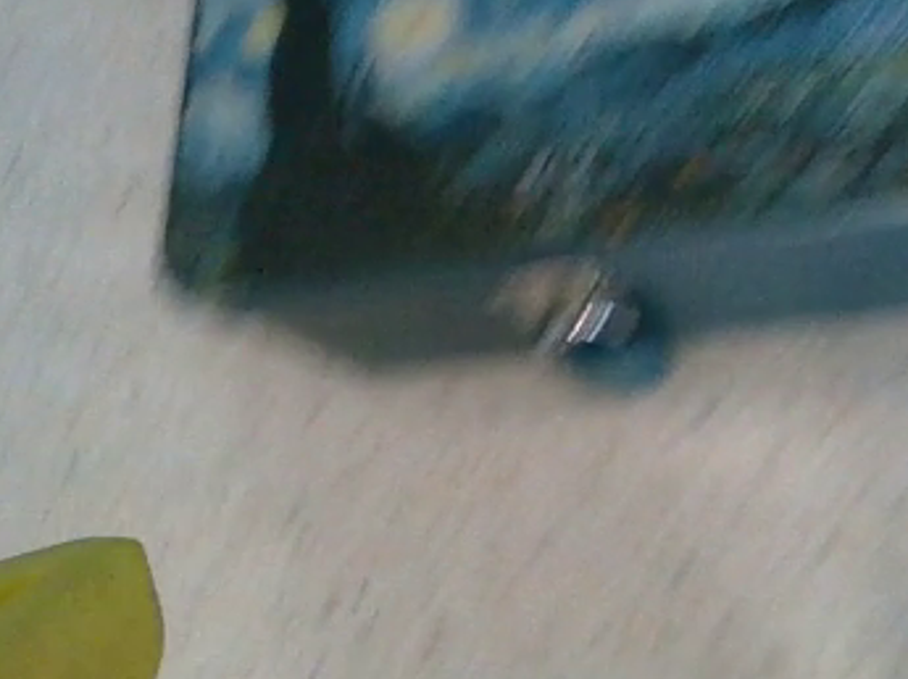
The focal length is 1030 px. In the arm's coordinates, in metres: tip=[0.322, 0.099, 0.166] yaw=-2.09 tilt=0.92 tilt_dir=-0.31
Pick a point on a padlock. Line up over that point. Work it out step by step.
Padlock: at (598, 330)
Spot straight below the gripper: (801, 644)
Gap right in the image ≈ -0.036 m
Gap up in the image ≈ 0.066 m
Image right, in the arm's axes = (cos(yaw), sin(yaw)) = (cos(-2.09), sin(-2.09)) = (-0.496, -0.868)
Image up, in the arm's axes = (-sin(yaw), cos(yaw)) = (0.868, -0.496)
Move = gap right × image right + gap up × image up = -0.036 × (-0.496, -0.868) + 0.066 × (0.868, -0.496) = (0.075, -0.001) m
Goal = tip + move = (0.322, 0.099) + (0.075, -0.001) = (0.397, 0.098) m
Length of the move = √(0.075² + (-0.001)²) = 0.075 m
Lined up to begin with (within 0.02 m)? 0.075 ≥ 0.02, so no
